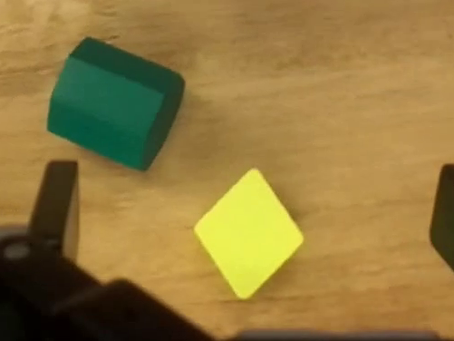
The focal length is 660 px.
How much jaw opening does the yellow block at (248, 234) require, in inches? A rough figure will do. 1
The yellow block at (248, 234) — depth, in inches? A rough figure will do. 8
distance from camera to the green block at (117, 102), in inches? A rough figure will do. 9
